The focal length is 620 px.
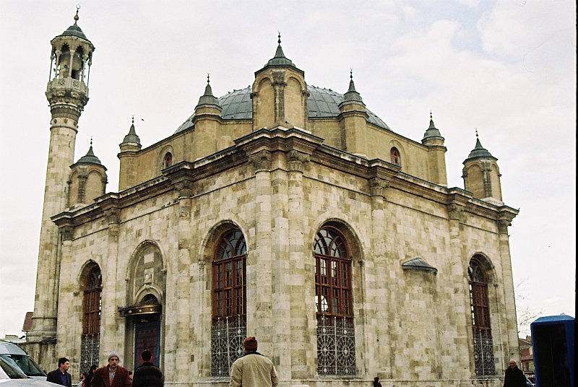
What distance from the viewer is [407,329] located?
2169cm

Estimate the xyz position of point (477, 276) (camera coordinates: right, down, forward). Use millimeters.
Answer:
(8177, 3594, 27141)

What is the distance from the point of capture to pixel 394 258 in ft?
72.4

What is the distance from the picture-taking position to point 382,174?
21797mm

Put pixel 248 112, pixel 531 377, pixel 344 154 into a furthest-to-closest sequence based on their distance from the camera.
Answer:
pixel 531 377, pixel 248 112, pixel 344 154

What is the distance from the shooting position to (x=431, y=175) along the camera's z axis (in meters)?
26.5

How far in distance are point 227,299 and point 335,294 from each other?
138 inches

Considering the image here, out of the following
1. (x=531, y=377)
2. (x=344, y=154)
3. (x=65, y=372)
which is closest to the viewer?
(x=65, y=372)

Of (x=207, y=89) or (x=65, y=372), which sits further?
(x=207, y=89)

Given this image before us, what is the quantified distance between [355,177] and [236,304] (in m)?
5.90

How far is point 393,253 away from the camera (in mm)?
22031

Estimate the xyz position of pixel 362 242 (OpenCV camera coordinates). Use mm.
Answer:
(2451, 1630, 20875)

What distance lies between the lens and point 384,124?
94.9ft

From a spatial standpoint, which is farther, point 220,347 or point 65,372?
point 220,347

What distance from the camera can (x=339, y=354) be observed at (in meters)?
19.5

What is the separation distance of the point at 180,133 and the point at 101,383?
16492 mm

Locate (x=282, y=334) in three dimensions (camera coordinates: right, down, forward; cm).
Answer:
(-17, 395, 1747)

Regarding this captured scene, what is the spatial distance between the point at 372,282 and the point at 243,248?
4425mm

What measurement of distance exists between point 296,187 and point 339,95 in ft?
38.5

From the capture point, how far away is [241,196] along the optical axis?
19953mm

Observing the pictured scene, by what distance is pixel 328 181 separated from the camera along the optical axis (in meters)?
20.4

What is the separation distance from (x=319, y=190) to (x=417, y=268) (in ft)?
16.5
